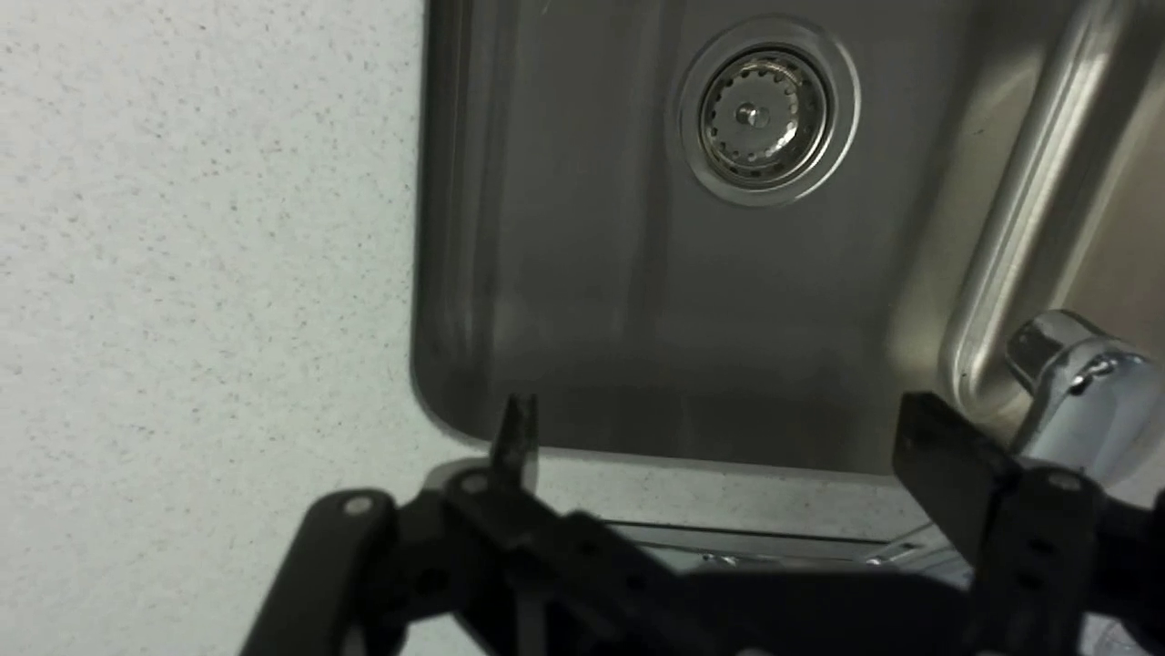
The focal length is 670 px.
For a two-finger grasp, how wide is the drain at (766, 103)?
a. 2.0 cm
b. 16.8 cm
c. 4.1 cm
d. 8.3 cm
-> d
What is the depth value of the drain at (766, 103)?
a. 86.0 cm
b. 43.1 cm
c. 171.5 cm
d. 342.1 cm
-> b
